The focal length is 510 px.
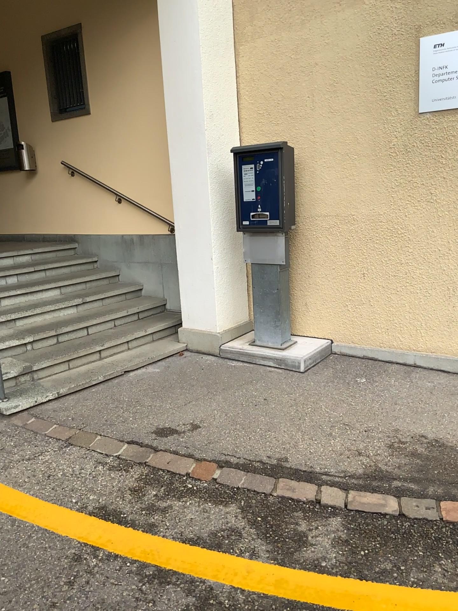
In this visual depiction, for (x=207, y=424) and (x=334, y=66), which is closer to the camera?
(x=207, y=424)

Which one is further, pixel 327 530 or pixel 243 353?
pixel 243 353

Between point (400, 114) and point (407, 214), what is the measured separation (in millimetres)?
737

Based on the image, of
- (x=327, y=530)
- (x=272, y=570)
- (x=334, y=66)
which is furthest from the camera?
(x=334, y=66)

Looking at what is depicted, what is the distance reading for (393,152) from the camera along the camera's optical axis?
3.83 meters

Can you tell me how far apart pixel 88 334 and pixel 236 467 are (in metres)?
2.25

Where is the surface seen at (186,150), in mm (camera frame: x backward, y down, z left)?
(-4258, -1247, 352)

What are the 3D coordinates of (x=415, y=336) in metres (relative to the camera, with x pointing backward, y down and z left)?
(-4.03, 0.30, -1.49)

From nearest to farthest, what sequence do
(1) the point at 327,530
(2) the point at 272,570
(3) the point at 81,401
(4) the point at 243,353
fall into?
1. (2) the point at 272,570
2. (1) the point at 327,530
3. (3) the point at 81,401
4. (4) the point at 243,353

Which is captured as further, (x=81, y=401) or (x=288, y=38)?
(x=288, y=38)

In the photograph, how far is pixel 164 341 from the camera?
15.3 feet

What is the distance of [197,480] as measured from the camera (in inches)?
105

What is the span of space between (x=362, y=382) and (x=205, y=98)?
2.57 meters

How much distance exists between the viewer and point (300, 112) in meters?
4.16

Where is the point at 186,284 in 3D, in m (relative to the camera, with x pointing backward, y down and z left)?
(-4.51, -0.13, 0.37)

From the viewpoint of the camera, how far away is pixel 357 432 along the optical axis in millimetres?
3049

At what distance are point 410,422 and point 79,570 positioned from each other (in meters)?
2.05

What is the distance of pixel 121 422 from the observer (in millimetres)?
3295

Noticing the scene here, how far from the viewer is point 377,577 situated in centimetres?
199

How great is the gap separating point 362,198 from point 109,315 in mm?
2542

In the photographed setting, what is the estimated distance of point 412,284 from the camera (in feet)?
12.9

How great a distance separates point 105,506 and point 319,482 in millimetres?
1080

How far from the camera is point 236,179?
4219 millimetres
